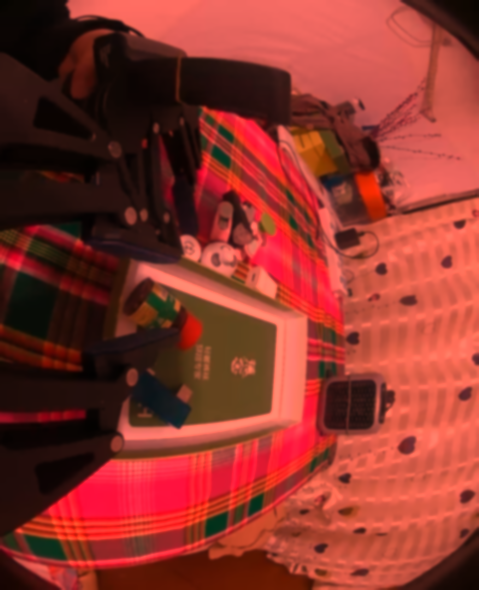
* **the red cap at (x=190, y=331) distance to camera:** 163 mm
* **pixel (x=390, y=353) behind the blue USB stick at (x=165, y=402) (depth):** 417 mm
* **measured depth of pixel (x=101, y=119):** 65 mm
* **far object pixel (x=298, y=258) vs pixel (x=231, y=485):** pixel (x=298, y=258)
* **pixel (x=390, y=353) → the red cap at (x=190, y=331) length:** 684 mm
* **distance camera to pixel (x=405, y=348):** 533 mm
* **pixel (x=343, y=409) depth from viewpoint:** 336 mm
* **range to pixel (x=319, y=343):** 405 mm
